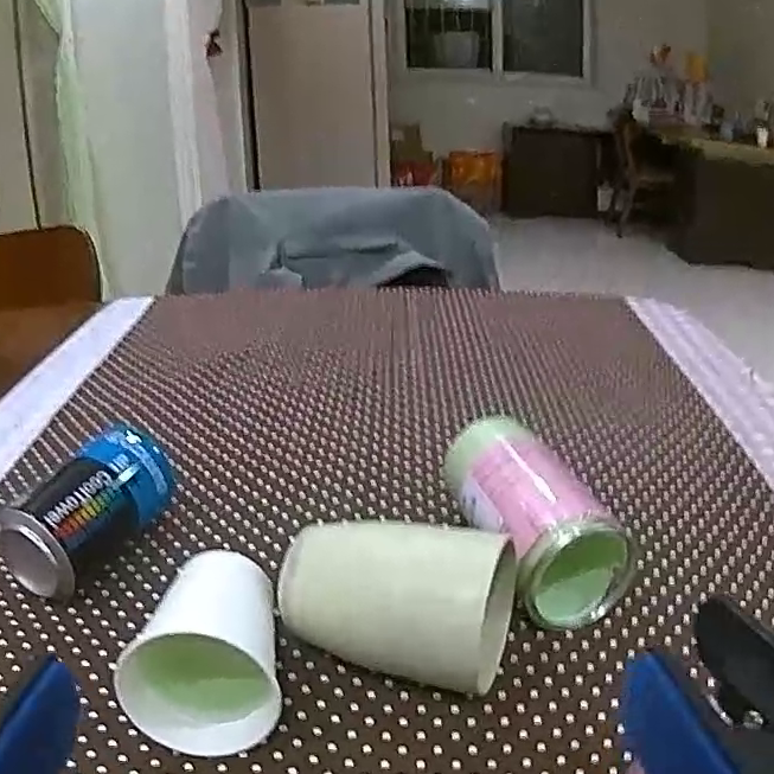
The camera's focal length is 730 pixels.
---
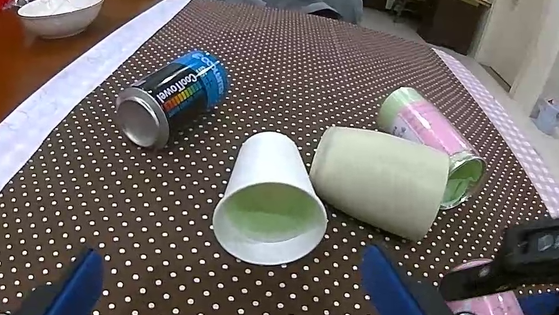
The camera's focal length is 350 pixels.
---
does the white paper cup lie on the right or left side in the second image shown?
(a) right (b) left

(a)

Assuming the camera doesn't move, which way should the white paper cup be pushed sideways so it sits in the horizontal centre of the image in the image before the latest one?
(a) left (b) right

(b)

